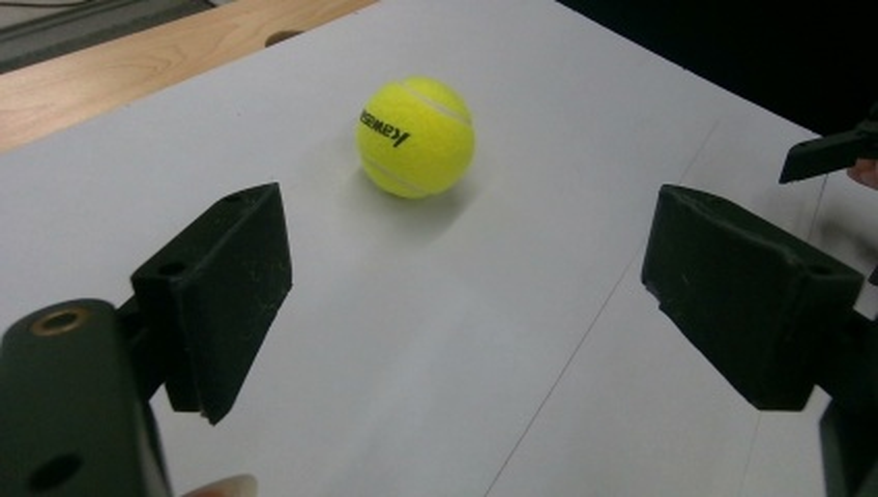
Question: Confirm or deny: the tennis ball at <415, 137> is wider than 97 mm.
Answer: no

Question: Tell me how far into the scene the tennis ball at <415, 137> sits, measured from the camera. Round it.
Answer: 23 cm

